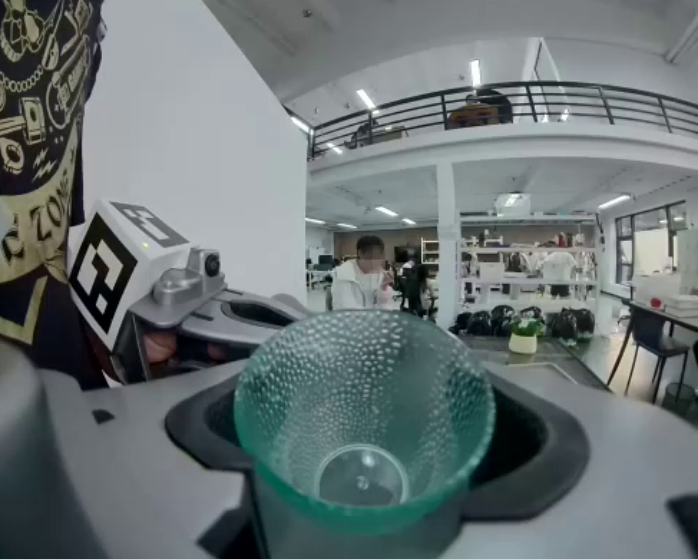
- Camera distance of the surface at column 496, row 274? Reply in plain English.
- It's roughly 2.46m from the lens.
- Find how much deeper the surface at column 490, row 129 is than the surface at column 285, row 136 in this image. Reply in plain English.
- About 0.71m further away.
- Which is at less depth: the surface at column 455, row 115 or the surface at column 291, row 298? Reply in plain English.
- Should be the surface at column 291, row 298.
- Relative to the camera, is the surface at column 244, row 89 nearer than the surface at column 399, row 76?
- Yes.
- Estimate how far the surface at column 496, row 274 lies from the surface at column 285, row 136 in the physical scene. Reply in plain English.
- 2.82m
